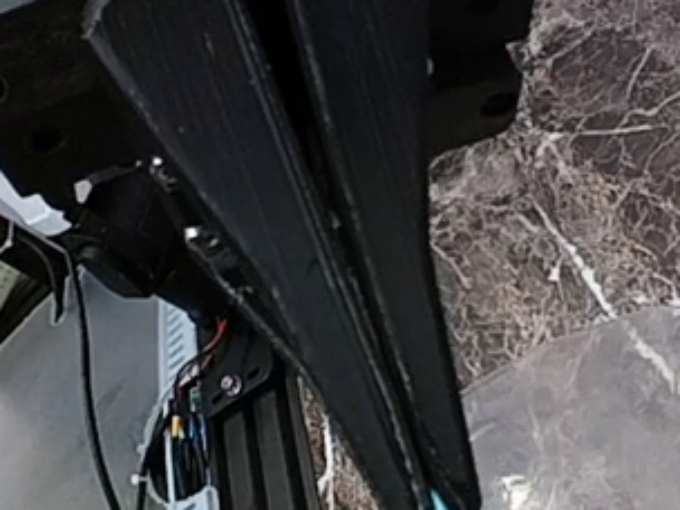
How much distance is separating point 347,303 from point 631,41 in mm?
388

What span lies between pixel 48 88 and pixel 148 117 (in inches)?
1.12

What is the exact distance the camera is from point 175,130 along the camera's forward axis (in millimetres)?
90

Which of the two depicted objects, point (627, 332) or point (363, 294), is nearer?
point (363, 294)

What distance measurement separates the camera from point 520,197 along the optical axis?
41.5 centimetres

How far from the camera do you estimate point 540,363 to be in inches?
14.00

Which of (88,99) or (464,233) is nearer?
(88,99)

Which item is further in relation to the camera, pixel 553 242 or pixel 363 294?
pixel 553 242

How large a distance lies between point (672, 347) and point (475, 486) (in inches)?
10.21

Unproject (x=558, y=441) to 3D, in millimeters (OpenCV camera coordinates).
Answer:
(97, 85, 330)

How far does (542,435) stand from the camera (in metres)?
0.337

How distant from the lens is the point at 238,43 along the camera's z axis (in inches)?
3.60

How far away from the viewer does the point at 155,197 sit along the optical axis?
0.468 m

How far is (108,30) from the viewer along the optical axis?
0.091 meters

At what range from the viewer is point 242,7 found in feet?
0.304

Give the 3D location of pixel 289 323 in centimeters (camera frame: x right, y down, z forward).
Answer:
(-0.6, 0.8, 8.8)

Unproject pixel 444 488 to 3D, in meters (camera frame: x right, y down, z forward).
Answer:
(0.012, 0.028, 0.088)

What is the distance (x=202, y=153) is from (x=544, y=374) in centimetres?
29.3

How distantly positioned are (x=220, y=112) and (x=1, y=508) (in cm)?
70.3

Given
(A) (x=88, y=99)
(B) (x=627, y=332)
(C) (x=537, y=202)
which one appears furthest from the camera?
(C) (x=537, y=202)

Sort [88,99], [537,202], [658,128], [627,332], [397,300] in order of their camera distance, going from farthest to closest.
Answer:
[537,202] > [658,128] > [627,332] > [88,99] > [397,300]

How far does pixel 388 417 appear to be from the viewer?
8.8 centimetres
